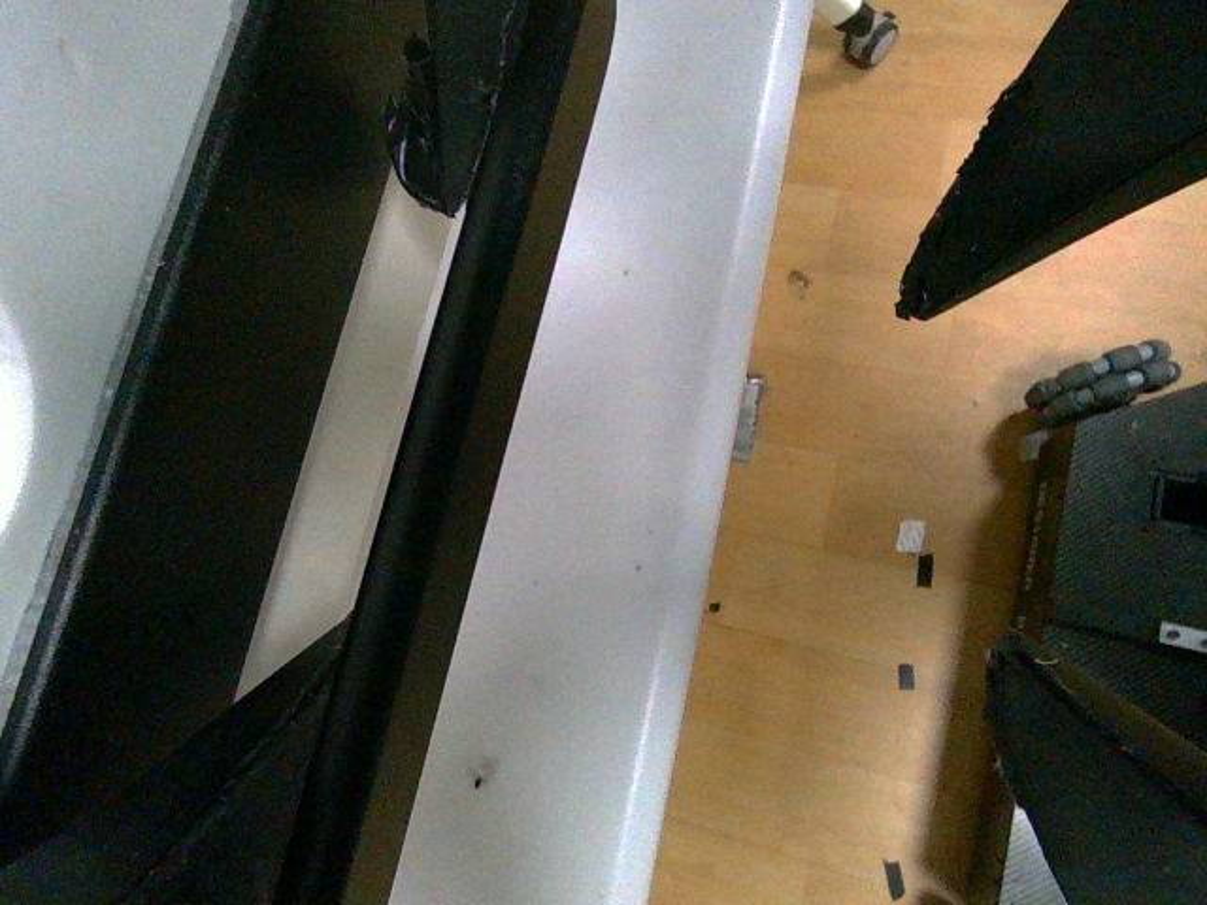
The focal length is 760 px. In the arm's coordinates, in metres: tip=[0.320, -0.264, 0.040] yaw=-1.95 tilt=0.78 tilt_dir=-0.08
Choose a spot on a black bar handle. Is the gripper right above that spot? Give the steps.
Black bar handle: at (419, 530)
Going straight down, the gripper lands at: (791, 627)
Error right in the picture ≈ -0.020 m
Error up in the picture ≈ 0.008 m
Picture right, in the arm's axes = (cos(yaw), sin(yaw)) = (cos(-1.95), sin(-1.95)) = (-0.370, -0.929)
Picture up, in the arm's axes = (-sin(yaw), cos(yaw)) = (0.929, -0.370)
Move = error right × picture right + error up × picture up = -0.020 × (-0.370, -0.929) + 0.008 × (0.929, -0.370) = (0.015, 0.016) m
New position = tip + move = (0.320, -0.264) + (0.015, 0.016) = (0.335, -0.248) m
Length of the move = √(0.015² + 0.016²) = 0.022 m
Lined up (within 0.02 m)? 0.022 ≥ 0.02, so no
